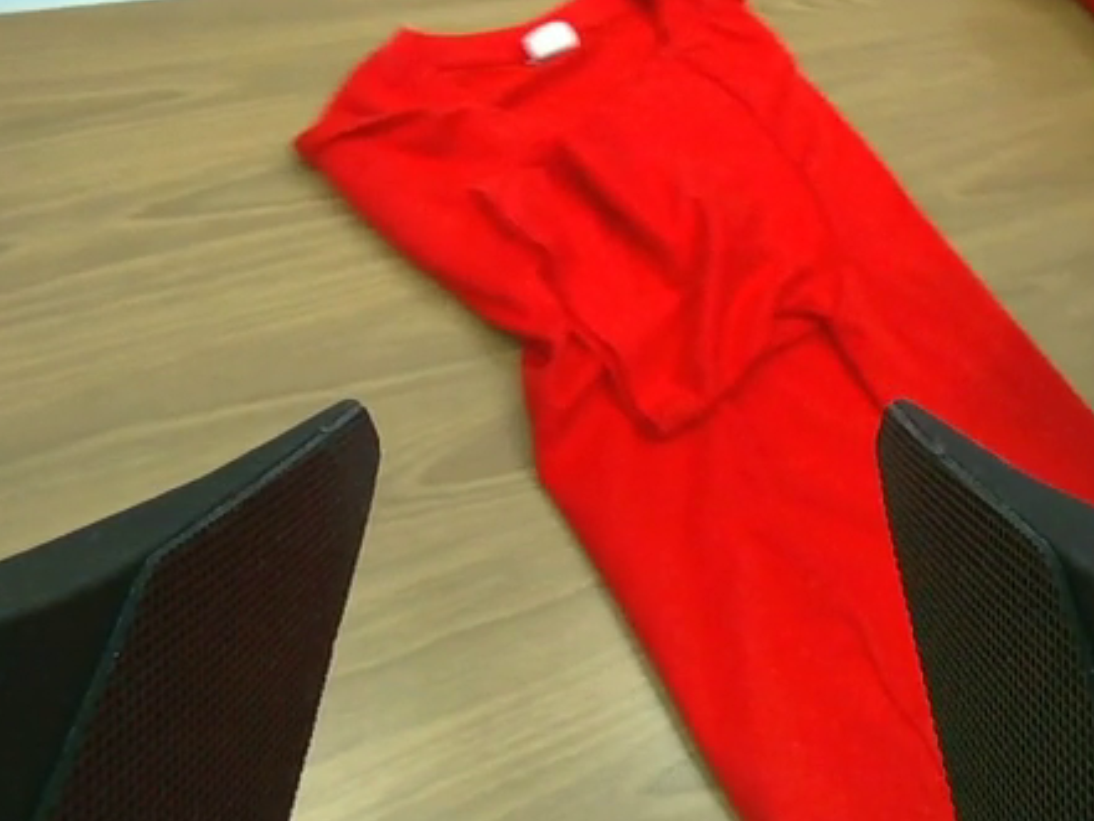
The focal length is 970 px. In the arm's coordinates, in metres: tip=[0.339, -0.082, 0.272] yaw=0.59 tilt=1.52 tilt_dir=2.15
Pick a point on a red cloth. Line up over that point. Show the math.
Red cloth: pixel (718, 284)
Spot straight below the gripper: (490, 765)
Error right in the image ≈ 0.088 m
Error up in the image ≈ 0.219 m
Image right, in the arm's axes = (cos(yaw), sin(yaw)) = (cos(0.59), sin(0.59)) = (0.831, 0.556)
Image up, in the arm's axes = (-sin(yaw), cos(yaw)) = (-0.556, 0.831)
Move = error right * image right + error up * image up = 0.088 * (0.831, 0.556) + 0.219 * (-0.556, 0.831) = (-0.049, 0.231) m
Target = tip + move = (0.339, -0.082) + (-0.049, 0.231) = (0.290, 0.149) m
Length of the move = sqrt((-0.049)^2 + 0.231^2) = 0.236 m
Lined up to begin with (within 0.02 m)? 0.236 >= 0.02, so no
